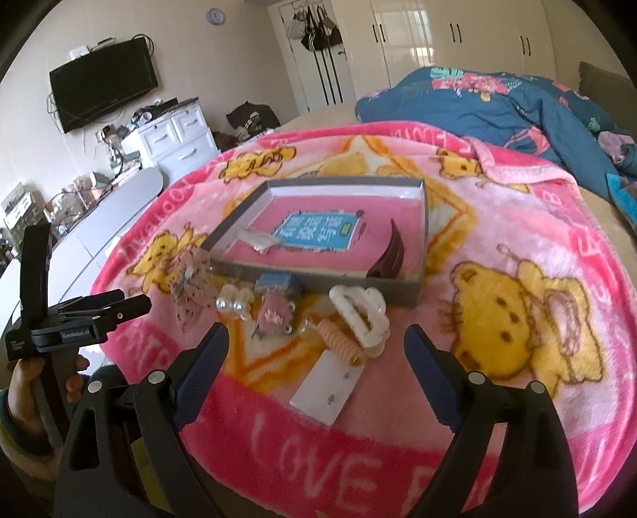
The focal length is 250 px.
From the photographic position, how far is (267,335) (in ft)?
0.824

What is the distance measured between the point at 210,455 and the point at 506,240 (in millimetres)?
435

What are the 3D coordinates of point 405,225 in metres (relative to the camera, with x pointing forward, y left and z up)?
(0.338, -0.130, 0.053)

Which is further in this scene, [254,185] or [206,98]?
[206,98]

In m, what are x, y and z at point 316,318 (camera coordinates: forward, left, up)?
(0.243, 0.000, -0.057)

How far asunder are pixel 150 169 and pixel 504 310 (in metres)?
1.535

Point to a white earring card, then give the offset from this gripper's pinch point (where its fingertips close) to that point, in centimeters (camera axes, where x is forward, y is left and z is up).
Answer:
(328, 389), offset (5.8, -0.9, -7.1)

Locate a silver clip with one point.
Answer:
[187, 279]

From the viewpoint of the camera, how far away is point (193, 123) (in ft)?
4.334

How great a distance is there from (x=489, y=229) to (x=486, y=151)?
0.808 feet

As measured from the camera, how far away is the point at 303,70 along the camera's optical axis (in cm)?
265.1

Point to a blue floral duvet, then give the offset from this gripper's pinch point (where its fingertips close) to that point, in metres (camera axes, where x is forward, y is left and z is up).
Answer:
(497,103), offset (0.250, -0.447, 0.428)

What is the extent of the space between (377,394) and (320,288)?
13.0cm

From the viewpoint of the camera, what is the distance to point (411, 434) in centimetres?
14.6

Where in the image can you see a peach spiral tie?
[340, 339]

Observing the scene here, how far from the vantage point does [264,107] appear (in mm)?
2035

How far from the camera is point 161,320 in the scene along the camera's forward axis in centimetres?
29.0

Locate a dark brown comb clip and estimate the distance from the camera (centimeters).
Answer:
[388,259], 25.6 centimeters

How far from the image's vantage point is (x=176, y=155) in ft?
4.149

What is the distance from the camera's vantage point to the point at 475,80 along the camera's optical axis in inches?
15.66

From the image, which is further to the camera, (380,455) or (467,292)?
(467,292)

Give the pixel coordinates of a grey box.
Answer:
[424, 223]
